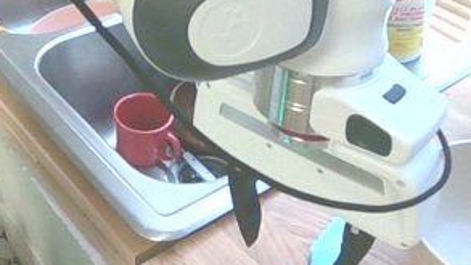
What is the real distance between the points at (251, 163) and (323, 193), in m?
0.067
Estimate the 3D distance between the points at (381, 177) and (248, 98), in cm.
11.2
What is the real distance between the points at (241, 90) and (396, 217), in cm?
14.1
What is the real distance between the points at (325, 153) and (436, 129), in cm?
7.9
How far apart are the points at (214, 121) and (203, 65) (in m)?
0.177
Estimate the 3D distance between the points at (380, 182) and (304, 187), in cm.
6.5
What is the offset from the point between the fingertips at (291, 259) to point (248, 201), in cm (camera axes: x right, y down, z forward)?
-3.9, -5.2, -1.2
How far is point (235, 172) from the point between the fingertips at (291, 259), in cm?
9.3
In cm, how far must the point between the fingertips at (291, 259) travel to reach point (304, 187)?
10.6
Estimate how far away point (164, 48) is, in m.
0.337
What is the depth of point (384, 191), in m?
0.423
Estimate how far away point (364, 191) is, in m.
0.435
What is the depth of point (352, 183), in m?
0.439
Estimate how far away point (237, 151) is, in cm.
50.9
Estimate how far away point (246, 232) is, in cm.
56.0
